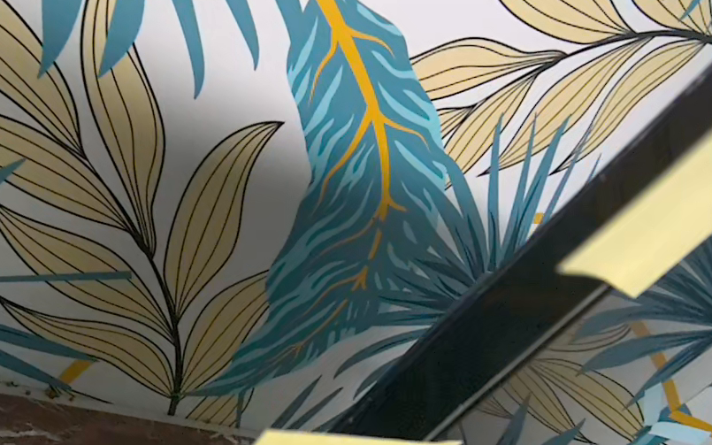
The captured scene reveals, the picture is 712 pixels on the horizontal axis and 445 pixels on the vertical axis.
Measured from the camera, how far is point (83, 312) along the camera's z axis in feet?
1.820

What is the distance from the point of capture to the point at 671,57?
32.68 inches

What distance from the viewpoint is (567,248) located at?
4.38 inches

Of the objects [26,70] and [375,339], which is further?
[375,339]

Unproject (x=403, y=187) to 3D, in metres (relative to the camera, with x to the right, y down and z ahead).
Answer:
(0.046, -0.032, 0.706)

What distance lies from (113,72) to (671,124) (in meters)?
0.444

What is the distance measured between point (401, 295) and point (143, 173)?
1.325 ft

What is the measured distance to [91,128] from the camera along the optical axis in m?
0.476

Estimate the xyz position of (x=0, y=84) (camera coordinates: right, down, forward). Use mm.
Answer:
(-269, -99, 420)

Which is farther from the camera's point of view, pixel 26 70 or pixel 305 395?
pixel 305 395

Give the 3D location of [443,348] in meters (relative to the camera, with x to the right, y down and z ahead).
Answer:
(0.016, 0.023, 0.118)

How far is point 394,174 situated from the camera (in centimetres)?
69.1

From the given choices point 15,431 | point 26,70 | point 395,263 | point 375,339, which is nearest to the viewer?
point 26,70

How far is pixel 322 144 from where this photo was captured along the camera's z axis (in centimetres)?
61.7

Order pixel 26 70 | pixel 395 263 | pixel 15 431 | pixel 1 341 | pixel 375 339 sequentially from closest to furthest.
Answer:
pixel 26 70 → pixel 15 431 → pixel 1 341 → pixel 395 263 → pixel 375 339

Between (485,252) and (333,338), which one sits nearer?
(333,338)

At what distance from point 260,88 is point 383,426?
0.464m

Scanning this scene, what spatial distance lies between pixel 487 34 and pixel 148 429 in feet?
1.720

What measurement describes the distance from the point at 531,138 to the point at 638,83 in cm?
14.9

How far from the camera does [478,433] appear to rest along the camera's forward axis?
135 mm

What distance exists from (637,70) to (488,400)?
30.63 inches

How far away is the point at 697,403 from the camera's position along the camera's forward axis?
0.879 m

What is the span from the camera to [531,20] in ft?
2.245
